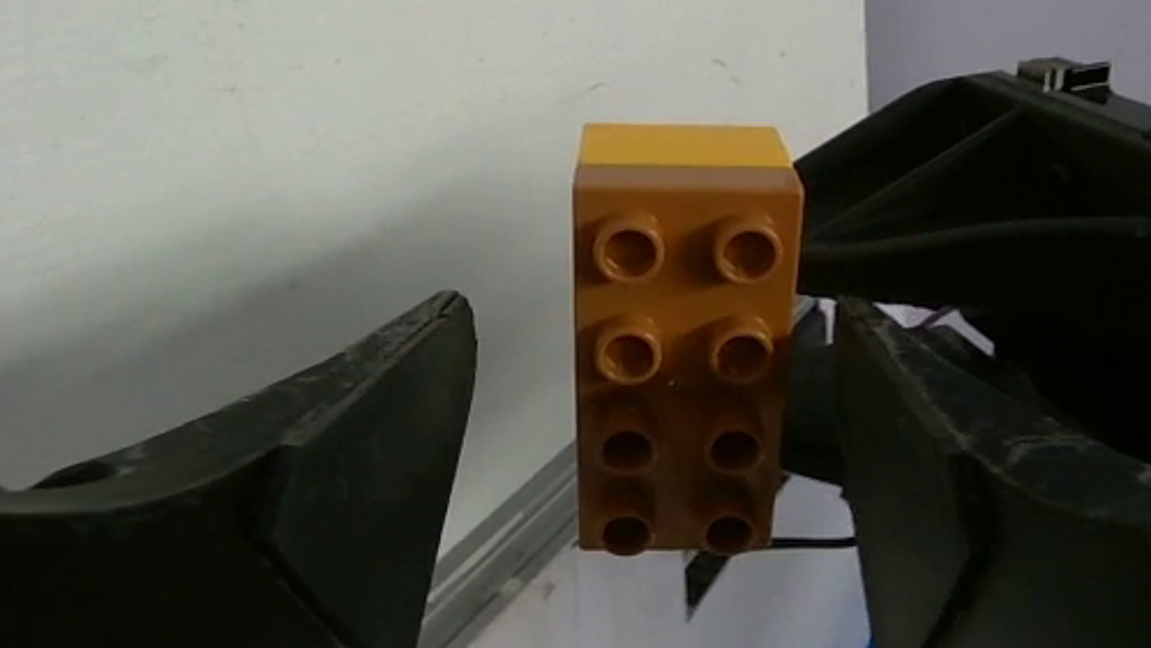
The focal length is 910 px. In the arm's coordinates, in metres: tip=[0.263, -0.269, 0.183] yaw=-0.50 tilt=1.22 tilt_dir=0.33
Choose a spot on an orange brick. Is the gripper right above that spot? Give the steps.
Orange brick: pixel (681, 347)
Spot straight below the gripper: (89, 241)
Offset right in the image ≈ -0.012 m, after correcting for the viewing angle (in raw pixels, the point is right of the landing spot)
Offset up in the image ≈ -0.001 m
Image right, in the arm's axes = (cos(yaw), sin(yaw)) = (cos(-0.50), sin(-0.50)) = (0.878, -0.479)
Image up, in the arm's axes = (-sin(yaw), cos(yaw)) = (0.479, 0.878)
Move = offset right × image right + offset up × image up = -0.012 × (0.878, -0.479) + (-0.001) × (0.479, 0.878) = (-0.011, 0.005) m
Target = tip + move = (0.263, -0.269) + (-0.011, 0.005) = (0.252, -0.264) m
Length of the move = √((-0.011)² + 0.005²) = 0.012 m
Lined up (within 0.02 m)? 0.012 < 0.02, so yes
